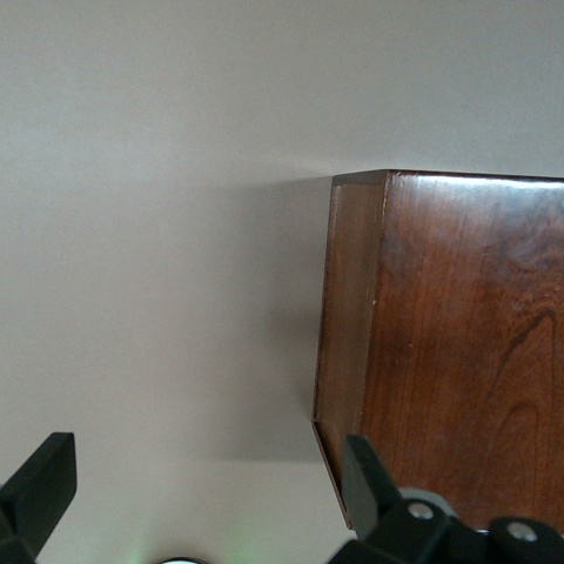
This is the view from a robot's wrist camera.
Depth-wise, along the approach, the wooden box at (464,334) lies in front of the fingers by 10 inches.
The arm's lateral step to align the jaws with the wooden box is 8 inches to the right.
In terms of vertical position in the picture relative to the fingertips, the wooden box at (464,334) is further up.
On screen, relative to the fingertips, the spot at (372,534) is lower.
